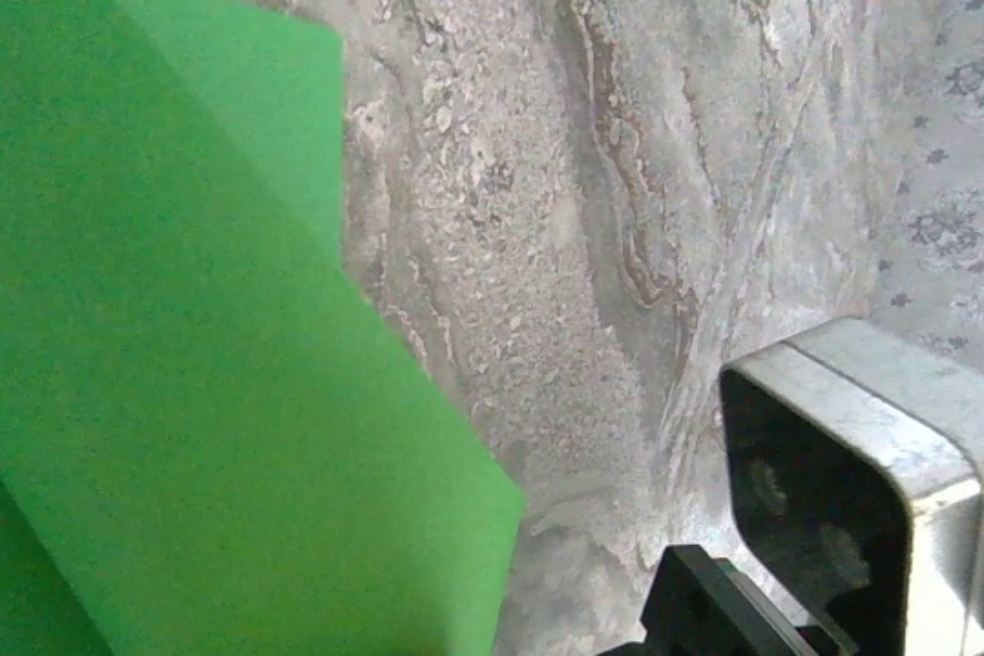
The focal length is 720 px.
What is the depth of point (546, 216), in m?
0.152
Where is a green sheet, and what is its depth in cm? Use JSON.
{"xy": [263, 505], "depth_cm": 7.4}
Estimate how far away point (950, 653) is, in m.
0.098
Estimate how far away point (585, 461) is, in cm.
19.5
